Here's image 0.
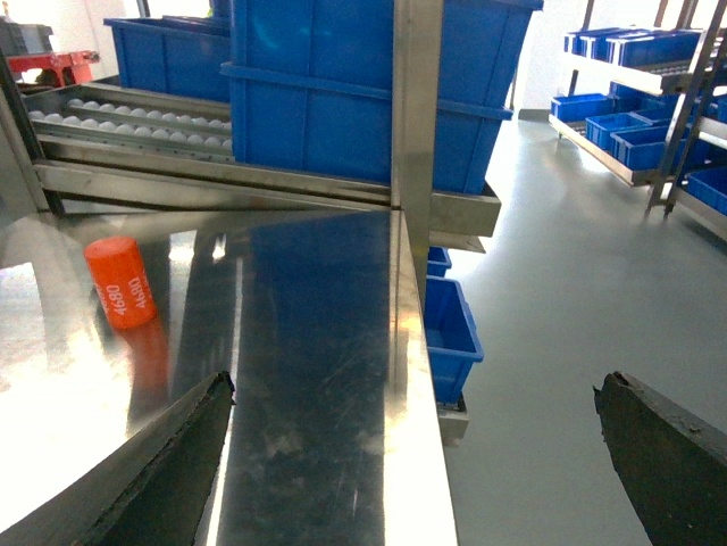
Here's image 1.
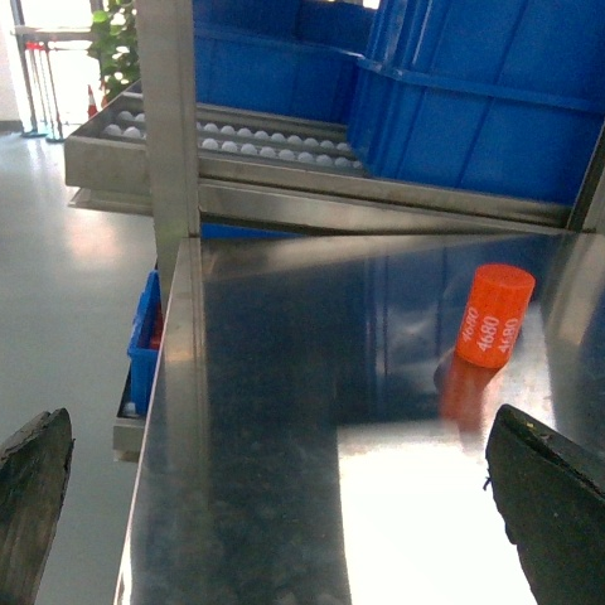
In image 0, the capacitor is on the left.
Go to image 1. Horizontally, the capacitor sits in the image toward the right.
